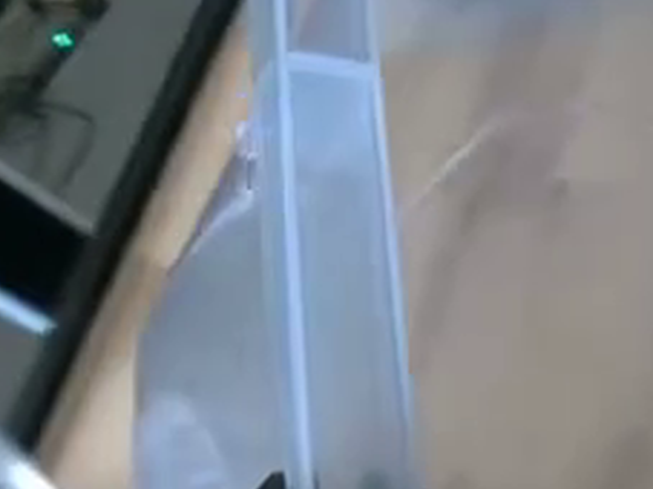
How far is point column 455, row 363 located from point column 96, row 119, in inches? approx 83.6 inches
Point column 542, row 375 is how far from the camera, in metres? Around 0.407 metres.
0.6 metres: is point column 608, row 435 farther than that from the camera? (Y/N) N
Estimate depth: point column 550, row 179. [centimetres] That's 45.3 centimetres.
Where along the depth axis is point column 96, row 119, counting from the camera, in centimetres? Close to 241.5 centimetres.
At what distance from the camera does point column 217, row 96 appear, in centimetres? 63.1 centimetres, roughly.
